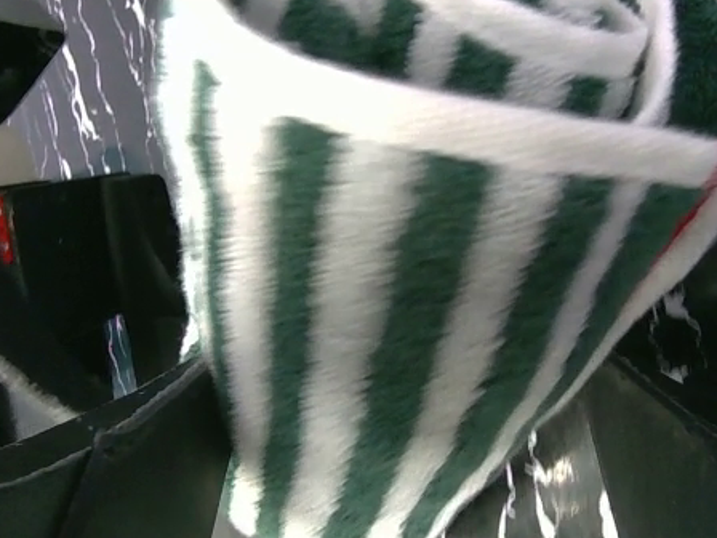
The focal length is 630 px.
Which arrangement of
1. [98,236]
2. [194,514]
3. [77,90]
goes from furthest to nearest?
[77,90], [98,236], [194,514]

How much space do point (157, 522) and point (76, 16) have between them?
33.3 centimetres

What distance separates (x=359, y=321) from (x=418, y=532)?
0.065 meters

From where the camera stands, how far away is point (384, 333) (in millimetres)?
95

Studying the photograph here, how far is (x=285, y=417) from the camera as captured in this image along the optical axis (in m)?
0.114

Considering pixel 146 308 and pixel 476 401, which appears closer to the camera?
pixel 476 401

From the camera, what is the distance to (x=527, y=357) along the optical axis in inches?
3.85

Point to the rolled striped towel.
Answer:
[431, 271]

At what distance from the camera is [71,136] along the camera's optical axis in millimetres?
401

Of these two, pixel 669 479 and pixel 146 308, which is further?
pixel 146 308

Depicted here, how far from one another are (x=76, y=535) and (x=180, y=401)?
0.035 metres

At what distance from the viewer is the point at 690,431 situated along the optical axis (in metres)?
0.088

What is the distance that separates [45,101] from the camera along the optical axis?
425 millimetres

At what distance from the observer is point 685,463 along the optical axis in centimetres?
9.0

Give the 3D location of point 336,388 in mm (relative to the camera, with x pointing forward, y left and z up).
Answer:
(105, 3, -20)

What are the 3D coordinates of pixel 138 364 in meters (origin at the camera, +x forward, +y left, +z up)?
(0.232, 0.078, -0.034)

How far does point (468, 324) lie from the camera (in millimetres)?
92

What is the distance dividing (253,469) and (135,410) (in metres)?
0.035
